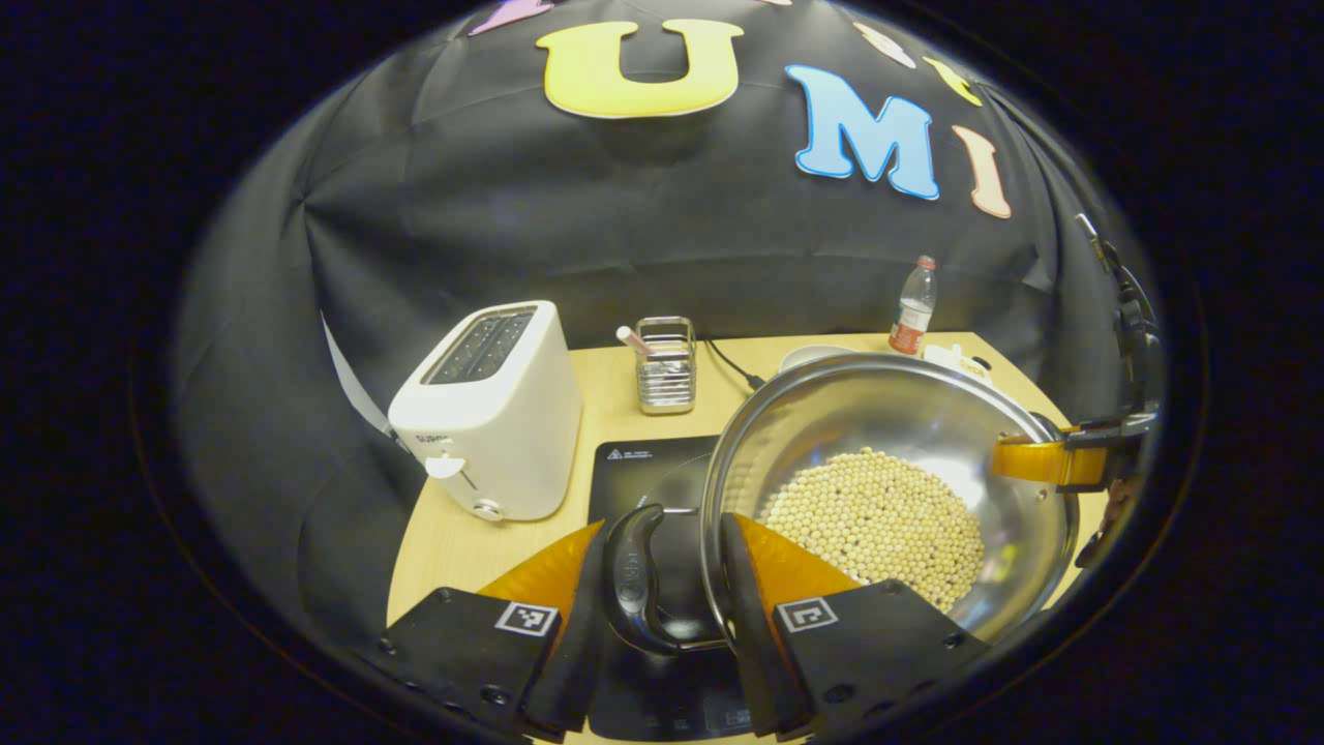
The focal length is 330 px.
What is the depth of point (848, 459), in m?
0.217
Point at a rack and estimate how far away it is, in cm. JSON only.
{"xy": [664, 364], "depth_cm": 44.2}
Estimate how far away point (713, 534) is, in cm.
12.5
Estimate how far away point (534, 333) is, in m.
0.324
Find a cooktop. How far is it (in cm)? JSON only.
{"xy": [647, 466], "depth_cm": 31.4}
